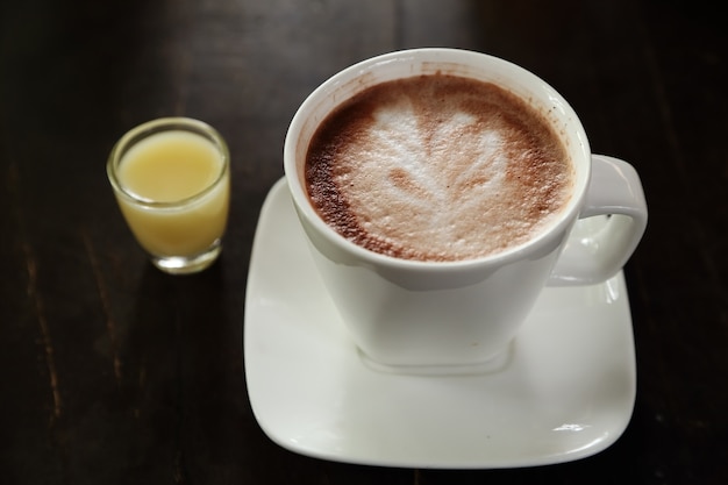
Estimate the depth separation of the spot at <633, 147> relative to the cup rim at <421, 59>.
Answer: About 8.3 centimeters
The small shot glass vs the white ceramic cup: is the first one farther from the camera? Write 1 for yes and 0 for no.
Answer: 1
the spot at <512, 280> or the spot at <562, 30> nearer to camera
Answer: The spot at <512, 280>
Estimate the camera's range to the hot chocolate.
Answer: About 39.9 centimeters
camera to the white square saucer distance pls
Answer: About 39.8 centimeters
How far back from the lens is the spot at <439, 394>?
Answer: About 40.4 centimeters
